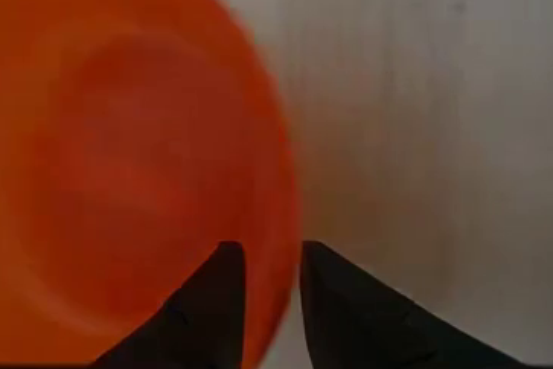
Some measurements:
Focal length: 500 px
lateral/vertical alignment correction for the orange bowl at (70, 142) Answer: 2.4 inches to the left; 0.5 inches up
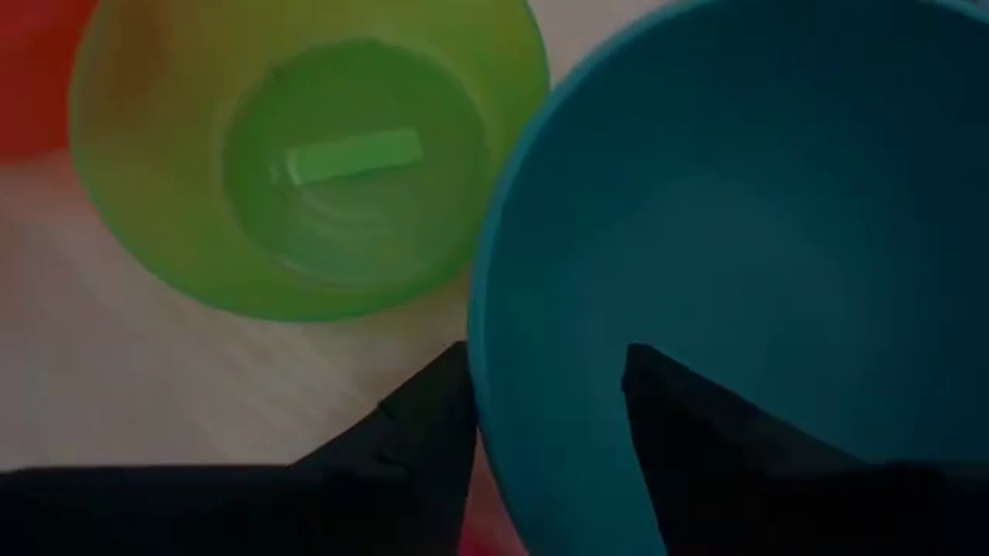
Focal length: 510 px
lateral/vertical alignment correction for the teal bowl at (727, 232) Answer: 2.3 inches to the right; 0.6 inches up
